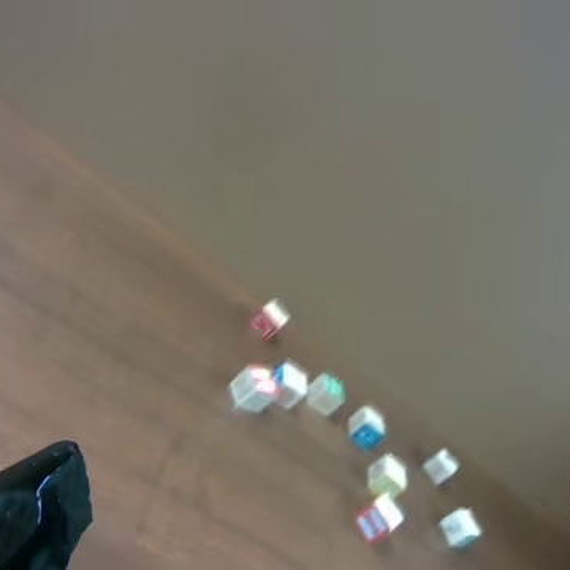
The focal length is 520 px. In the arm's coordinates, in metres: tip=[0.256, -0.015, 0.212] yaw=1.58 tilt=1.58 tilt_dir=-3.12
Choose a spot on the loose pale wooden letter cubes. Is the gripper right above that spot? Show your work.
Loose pale wooden letter cubes: pixel (288, 385)
Going straight down, the gripper lands: below the picture
Error right in the picture ~ 0.126 m
Error up in the picture ~ 0.344 m
Picture right, in the arm's axes = (cos(yaw), sin(yaw)) = (cos(1.58), sin(1.58)) = (-0.009, 1.000)
Picture up, in the arm's axes = (-sin(yaw), cos(yaw)) = (-1.000, -0.009)
Move = error right * picture right + error up * picture up = 0.126 * (-0.009, 1.000) + 0.344 * (-1.000, -0.009) = (-0.345, 0.123) m
Target = tip + move = (0.256, -0.015) + (-0.345, 0.123) = (-0.089, 0.108) m
Length of the move = sqrt((-0.345)**2 + 0.123**2) = 0.366 m
Lined up (within 0.02 m)? 0.366 >= 0.02, so no
